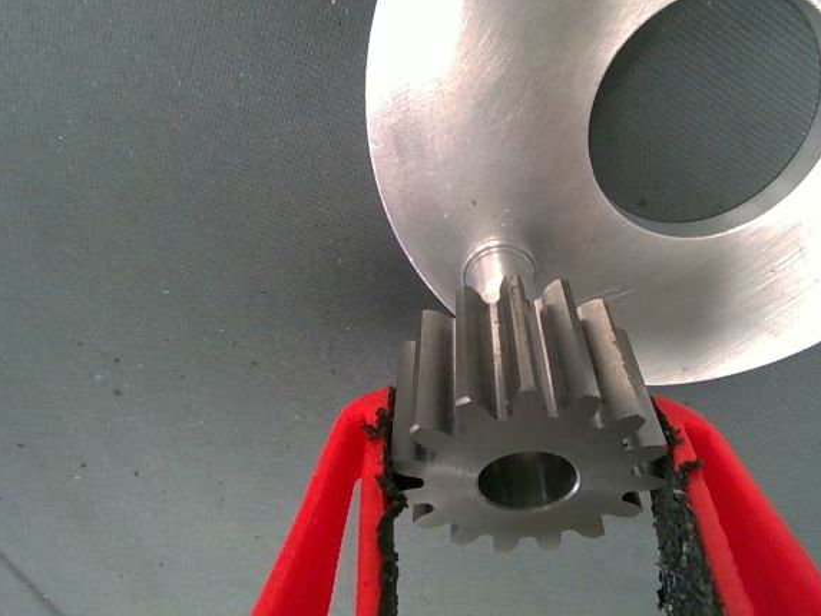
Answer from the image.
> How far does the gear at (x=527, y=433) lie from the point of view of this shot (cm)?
It's about 7.7 centimeters away.
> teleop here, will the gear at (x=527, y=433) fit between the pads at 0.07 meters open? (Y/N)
Y
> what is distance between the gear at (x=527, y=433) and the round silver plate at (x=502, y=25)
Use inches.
My estimate is 2.8 inches.
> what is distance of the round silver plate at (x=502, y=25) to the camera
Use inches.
Somewhere near 4.0 inches.
